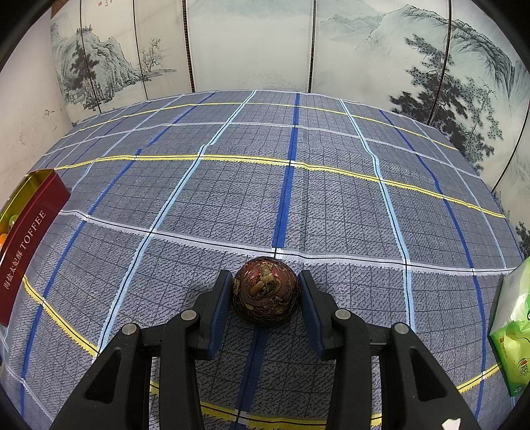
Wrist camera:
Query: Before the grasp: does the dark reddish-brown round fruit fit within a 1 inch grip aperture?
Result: No
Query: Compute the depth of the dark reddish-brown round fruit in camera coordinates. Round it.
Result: 4 inches
